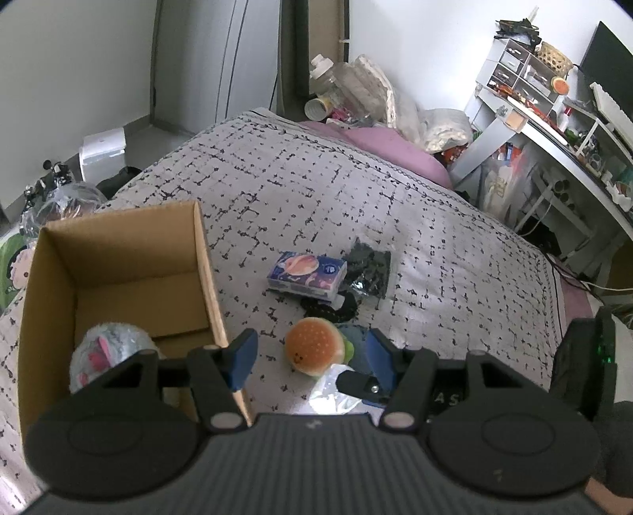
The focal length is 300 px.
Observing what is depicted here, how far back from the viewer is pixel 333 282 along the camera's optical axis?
286 millimetres

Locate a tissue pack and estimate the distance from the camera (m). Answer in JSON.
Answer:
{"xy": [307, 273], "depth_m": 0.297}

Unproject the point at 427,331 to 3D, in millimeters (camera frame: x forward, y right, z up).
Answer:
(311, 131, -76)

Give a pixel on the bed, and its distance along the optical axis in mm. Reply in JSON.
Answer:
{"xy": [317, 190], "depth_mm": 434}

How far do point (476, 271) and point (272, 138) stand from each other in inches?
16.33

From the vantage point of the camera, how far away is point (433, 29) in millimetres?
665

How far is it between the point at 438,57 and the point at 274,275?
0.927 metres

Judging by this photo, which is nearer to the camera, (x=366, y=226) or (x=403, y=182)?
(x=366, y=226)

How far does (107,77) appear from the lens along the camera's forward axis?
85.5 cm

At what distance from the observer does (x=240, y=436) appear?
0.053 metres

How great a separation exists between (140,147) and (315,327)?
1.380 meters

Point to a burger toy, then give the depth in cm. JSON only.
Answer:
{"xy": [313, 345], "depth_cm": 24.4}

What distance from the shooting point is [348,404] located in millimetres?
207

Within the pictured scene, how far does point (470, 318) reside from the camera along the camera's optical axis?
334 mm

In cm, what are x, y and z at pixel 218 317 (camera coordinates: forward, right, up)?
(17.9, -6.0, -3.4)

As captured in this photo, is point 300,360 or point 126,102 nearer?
point 300,360

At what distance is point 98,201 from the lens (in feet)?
2.681

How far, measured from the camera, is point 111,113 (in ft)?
3.295

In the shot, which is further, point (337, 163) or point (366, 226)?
point (337, 163)

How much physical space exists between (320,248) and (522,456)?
1.116 ft
